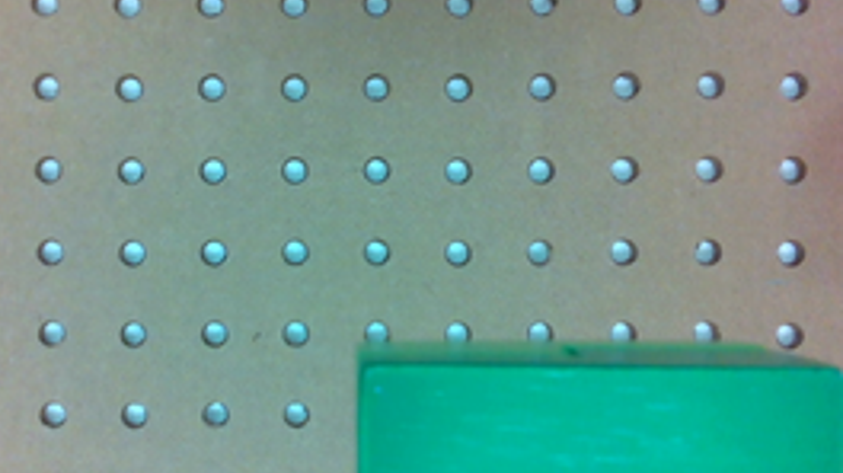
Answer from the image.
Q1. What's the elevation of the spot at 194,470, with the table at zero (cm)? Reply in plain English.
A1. Its height is 0.0 centimetres.

